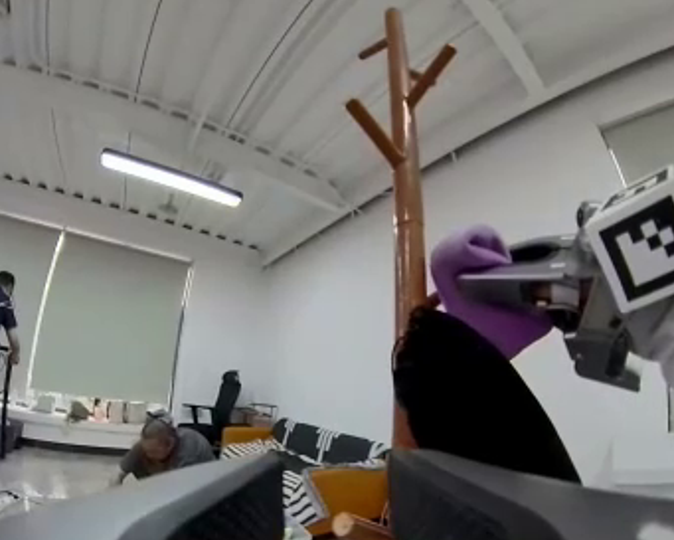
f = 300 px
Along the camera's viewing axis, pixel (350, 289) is 2.7 m out.
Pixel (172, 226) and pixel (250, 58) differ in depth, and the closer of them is pixel (250, 58).
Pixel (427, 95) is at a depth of 1.8 m.
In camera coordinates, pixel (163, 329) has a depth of 3.3 m.
